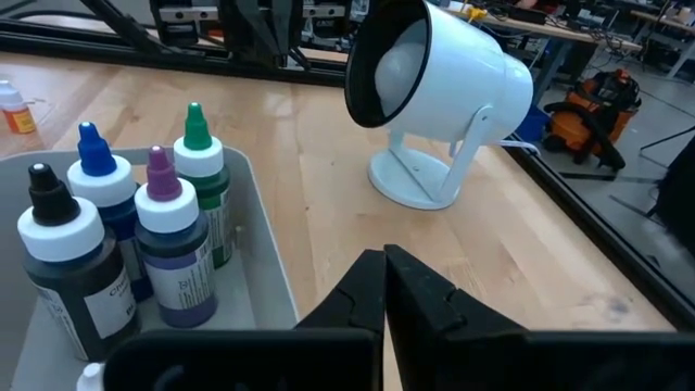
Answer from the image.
**Identify the one closer to the camera: the spot at (287, 248) or the spot at (386, 147).**
the spot at (287, 248)

**whether the spot at (27, 328) is farther from the viewer than the spot at (588, 26)**
no

**Can you tell me which is farther away, the spot at (151, 230) or the spot at (394, 58)?**
the spot at (394, 58)

**Could you tell me how far apart the spot at (27, 328) and the spot at (193, 37) really are?**
approximately 0.258 metres

**distance camera the spot at (193, 37)**
approximately 0.322 metres

